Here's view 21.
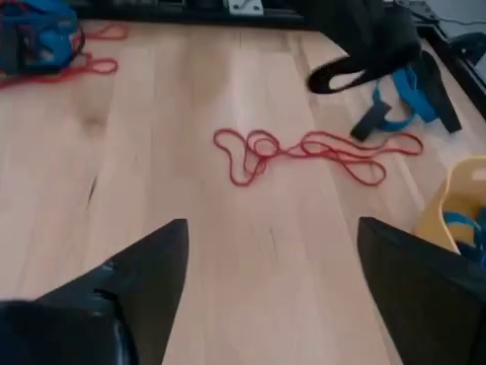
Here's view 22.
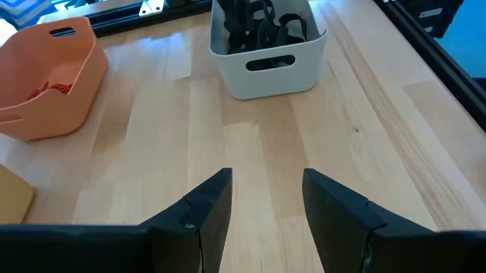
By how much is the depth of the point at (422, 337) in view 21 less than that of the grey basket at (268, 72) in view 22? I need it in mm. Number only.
223
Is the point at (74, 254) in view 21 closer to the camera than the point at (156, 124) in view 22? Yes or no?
Yes
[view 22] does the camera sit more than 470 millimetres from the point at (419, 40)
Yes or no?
No
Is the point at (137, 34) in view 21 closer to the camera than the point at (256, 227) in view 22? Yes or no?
No
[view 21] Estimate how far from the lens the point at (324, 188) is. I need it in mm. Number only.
339
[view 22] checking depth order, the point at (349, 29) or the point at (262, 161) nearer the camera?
point at (262, 161)
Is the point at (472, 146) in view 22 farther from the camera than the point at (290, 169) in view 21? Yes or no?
No
